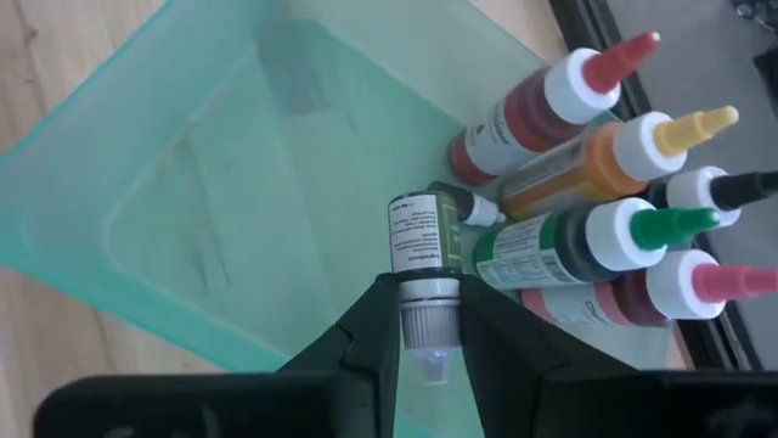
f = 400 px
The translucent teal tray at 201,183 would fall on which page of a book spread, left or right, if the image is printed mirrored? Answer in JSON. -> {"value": "right"}
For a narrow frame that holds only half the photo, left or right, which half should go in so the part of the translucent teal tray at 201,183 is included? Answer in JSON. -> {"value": "left"}
